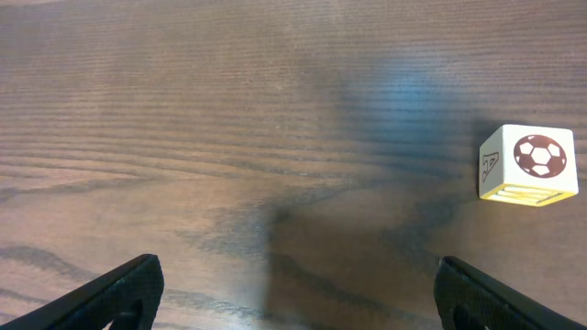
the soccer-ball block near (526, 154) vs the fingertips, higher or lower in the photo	higher
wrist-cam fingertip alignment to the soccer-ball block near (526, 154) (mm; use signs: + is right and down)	[108, -17]
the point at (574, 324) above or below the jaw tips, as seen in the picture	below
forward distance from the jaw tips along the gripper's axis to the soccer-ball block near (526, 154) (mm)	54
